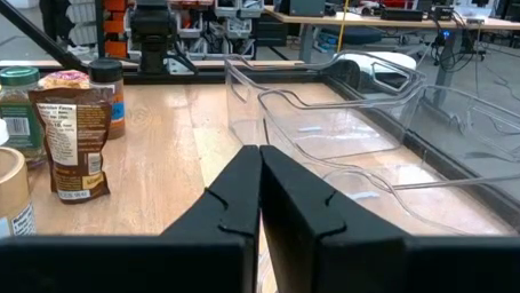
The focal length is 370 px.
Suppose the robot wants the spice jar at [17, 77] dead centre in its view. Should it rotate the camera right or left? left
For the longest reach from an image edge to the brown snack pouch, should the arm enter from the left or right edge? right
